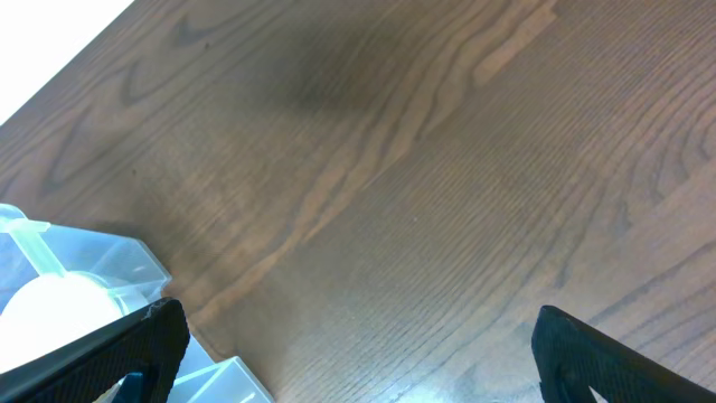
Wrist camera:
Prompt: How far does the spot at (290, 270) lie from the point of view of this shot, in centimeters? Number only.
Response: 35.0

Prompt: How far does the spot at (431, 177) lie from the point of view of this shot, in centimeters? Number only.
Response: 34.0

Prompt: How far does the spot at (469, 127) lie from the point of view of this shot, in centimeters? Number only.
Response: 34.0

